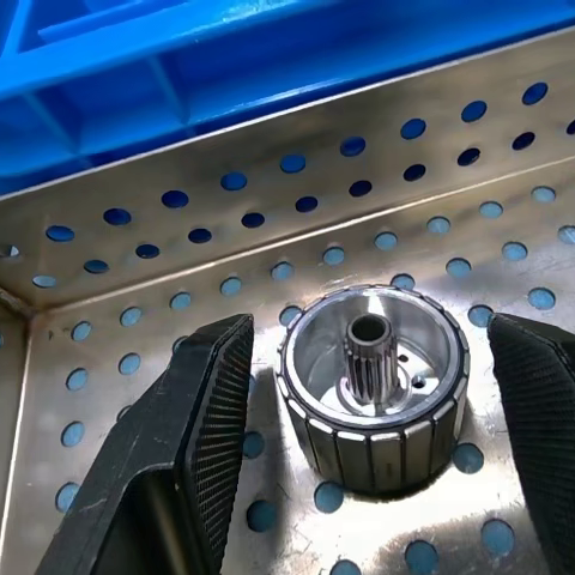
Set the gripper width for the shiny ribbed metal roller at (374,365): how wide is it?
Answer:
3.5 cm
